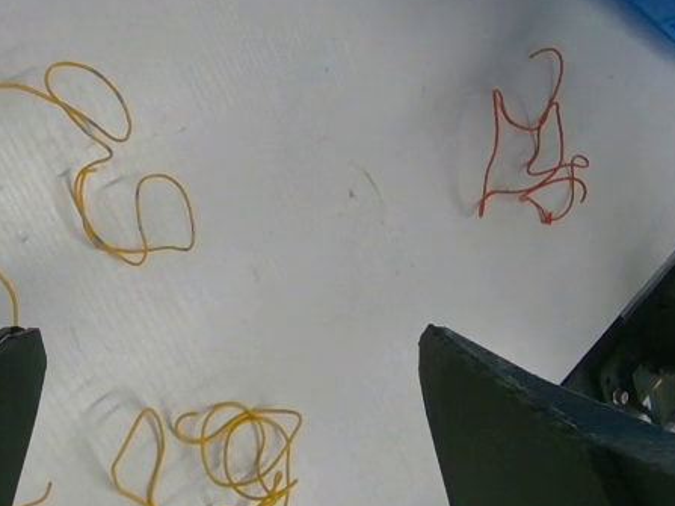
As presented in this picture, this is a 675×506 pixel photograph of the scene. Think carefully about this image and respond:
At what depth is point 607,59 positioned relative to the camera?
1.803 ft

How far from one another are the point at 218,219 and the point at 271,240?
1.36 inches

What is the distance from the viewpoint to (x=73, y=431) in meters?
0.28

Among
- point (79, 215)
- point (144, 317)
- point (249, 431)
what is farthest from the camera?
point (249, 431)

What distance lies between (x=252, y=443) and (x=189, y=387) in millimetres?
54

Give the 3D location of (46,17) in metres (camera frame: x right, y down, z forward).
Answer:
(-0.126, -0.101, 0.265)

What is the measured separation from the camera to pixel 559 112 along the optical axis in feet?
1.68

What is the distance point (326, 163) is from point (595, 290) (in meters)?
0.30

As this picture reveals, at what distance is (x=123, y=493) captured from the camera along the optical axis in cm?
30.1

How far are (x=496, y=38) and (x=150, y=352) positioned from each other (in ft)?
1.02

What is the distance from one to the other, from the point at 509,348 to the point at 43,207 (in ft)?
1.14

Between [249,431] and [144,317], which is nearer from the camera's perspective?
[144,317]

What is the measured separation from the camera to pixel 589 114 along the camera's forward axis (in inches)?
21.23

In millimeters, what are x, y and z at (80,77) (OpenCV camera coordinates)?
(-114, -78, 276)

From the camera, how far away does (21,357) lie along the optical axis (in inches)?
4.95

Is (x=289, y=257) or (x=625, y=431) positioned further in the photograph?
(x=289, y=257)

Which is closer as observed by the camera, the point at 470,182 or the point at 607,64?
the point at 470,182

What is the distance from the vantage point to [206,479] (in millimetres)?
333

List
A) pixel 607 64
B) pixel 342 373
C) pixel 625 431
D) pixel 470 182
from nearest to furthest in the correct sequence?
pixel 625 431
pixel 342 373
pixel 470 182
pixel 607 64

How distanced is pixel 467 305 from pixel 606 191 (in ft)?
0.60

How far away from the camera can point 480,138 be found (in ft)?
1.50

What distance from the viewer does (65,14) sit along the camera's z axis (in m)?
0.27

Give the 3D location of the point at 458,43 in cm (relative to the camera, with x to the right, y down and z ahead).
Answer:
(7.3, -13.4, 43.5)
